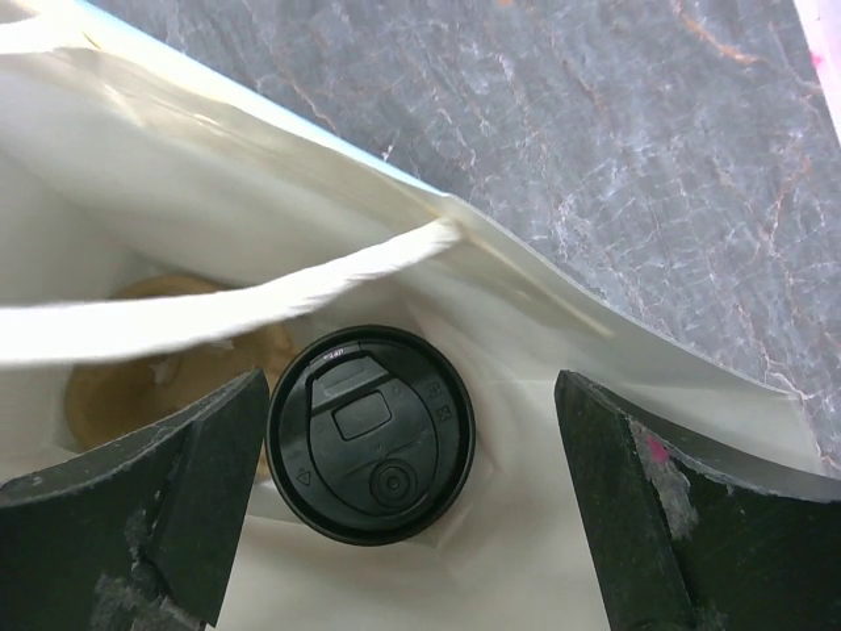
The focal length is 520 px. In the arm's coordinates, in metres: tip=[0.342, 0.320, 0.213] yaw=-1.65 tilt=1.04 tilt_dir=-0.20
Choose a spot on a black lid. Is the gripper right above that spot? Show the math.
Black lid: pixel (365, 413)
Going straight down, the gripper lands at: (386, 391)
Offset right in the image ~ -0.007 m
Offset up in the image ~ -0.009 m
Image right, in the arm's axes = (cos(yaw), sin(yaw)) = (cos(-1.65), sin(-1.65)) = (-0.079, -0.997)
Image up, in the arm's axes = (-sin(yaw), cos(yaw)) = (0.997, -0.079)
Move = offset right * image right + offset up * image up = -0.007 * (-0.079, -0.997) + (-0.009) * (0.997, -0.079) = (-0.008, 0.008) m
Goal = tip + move = (0.342, 0.320) + (-0.008, 0.008) = (0.334, 0.328) m
Distance to move = sqrt((-0.008)**2 + 0.008**2) = 0.011 m
Lined up (within 0.02 m)? 0.011 < 0.02, so yes
